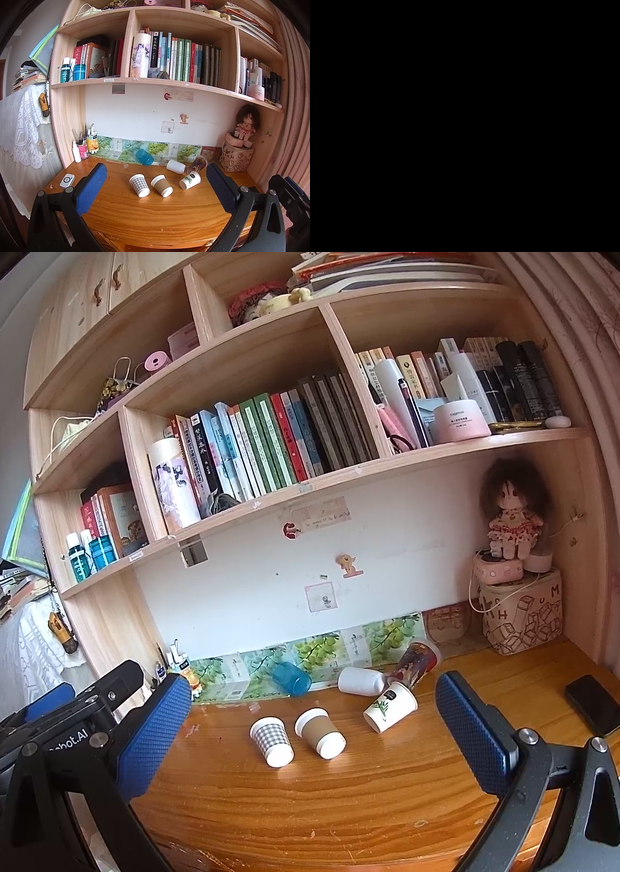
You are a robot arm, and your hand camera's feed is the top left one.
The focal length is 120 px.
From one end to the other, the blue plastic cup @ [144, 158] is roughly 12 centimetres.
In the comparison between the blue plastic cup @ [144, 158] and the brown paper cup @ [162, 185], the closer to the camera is the brown paper cup.
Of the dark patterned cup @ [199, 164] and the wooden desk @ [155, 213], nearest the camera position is the wooden desk.
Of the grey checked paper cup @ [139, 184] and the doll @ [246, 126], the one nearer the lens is the grey checked paper cup.
